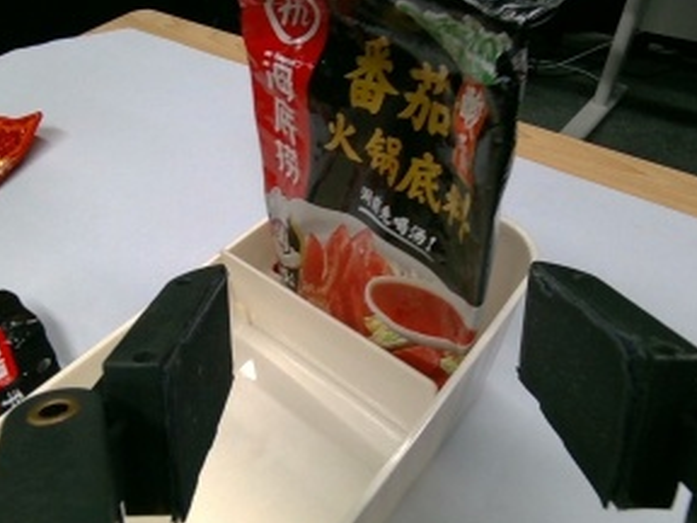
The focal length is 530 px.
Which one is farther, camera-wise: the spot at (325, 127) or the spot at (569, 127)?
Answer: the spot at (569, 127)
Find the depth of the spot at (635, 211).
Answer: 35.8 centimetres
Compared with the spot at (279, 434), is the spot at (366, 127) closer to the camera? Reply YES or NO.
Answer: YES
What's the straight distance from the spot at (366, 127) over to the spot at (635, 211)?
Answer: 25.2 centimetres
